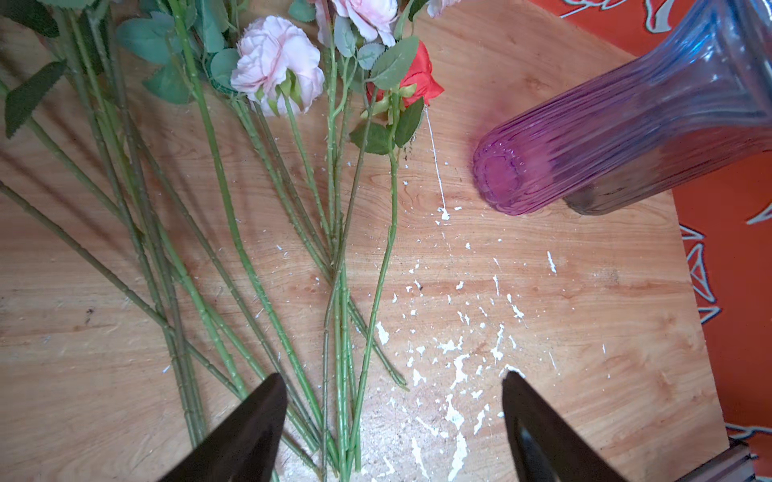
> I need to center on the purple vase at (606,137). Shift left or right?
right
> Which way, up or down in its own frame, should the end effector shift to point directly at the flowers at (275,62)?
up
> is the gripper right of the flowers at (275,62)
yes
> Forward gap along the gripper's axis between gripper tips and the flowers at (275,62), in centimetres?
18.0 cm
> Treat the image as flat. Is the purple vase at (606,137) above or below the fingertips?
above
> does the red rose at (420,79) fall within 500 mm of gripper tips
yes
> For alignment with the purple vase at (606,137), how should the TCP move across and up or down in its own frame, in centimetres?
right: 18.3 cm, then up: 5.3 cm
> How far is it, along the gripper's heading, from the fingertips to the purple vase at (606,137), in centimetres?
17.5 cm
